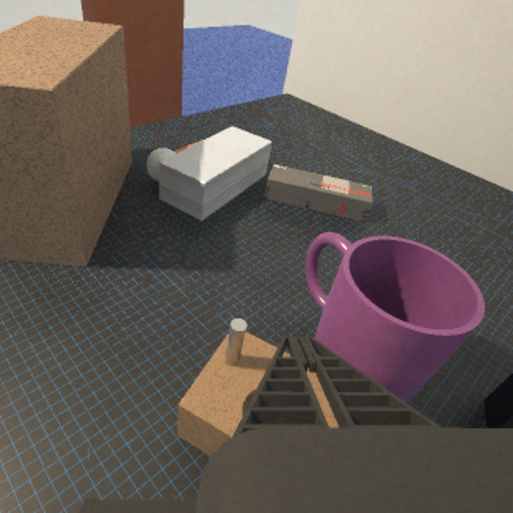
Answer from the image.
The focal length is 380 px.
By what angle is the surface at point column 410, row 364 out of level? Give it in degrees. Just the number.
89

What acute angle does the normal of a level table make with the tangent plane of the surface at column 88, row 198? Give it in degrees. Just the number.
0

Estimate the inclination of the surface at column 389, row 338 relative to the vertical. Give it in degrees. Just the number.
1

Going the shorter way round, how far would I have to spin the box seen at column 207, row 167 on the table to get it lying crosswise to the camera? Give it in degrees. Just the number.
59

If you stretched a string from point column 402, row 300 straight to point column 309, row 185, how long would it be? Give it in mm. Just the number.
194

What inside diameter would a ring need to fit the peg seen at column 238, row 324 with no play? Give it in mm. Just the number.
9

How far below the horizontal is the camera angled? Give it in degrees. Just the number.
41

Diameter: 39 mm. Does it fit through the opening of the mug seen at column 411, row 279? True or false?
True.

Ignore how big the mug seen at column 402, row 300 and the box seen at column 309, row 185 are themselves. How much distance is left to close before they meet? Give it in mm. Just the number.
143

